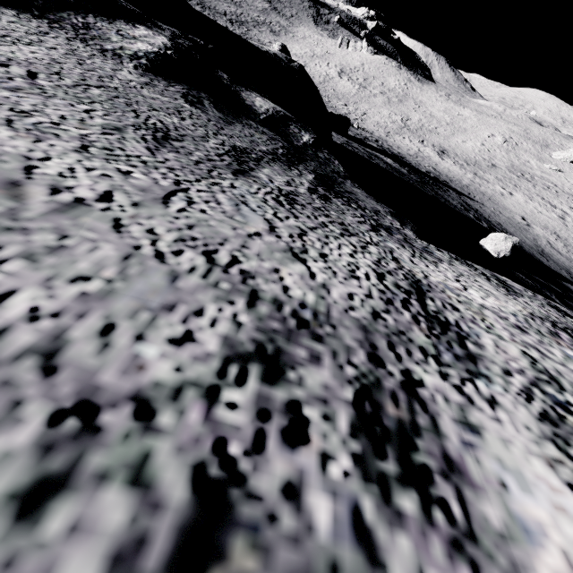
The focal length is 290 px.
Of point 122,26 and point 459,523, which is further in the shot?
point 122,26

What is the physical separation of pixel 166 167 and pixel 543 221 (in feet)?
106

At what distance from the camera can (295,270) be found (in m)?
0.78

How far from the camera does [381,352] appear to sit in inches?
25.5

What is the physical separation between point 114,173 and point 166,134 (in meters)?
0.57

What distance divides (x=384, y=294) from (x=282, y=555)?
69 centimetres

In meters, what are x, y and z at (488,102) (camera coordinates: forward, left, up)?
(72.44, -51.05, 46.52)

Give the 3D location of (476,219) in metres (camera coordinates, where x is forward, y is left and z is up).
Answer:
(14.07, -9.34, 3.28)

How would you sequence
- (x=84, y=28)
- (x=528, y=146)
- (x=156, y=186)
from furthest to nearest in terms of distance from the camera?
(x=528, y=146) > (x=84, y=28) > (x=156, y=186)

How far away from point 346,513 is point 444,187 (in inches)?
868

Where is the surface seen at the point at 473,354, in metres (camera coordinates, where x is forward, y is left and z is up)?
(0.77, -0.50, -0.18)

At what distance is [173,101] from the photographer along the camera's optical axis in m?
1.77

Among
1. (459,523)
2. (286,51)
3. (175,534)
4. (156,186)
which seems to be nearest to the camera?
(175,534)

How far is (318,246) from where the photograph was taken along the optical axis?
96cm

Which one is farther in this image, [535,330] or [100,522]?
[535,330]

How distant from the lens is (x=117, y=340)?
1.42 feet

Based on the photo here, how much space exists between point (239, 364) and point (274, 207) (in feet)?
2.52

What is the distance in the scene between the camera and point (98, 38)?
208 centimetres

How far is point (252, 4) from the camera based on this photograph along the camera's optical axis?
7256cm

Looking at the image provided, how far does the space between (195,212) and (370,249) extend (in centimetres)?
67

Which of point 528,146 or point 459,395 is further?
point 528,146

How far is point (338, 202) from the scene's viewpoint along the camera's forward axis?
61.6 inches

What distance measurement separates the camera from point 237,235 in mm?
822
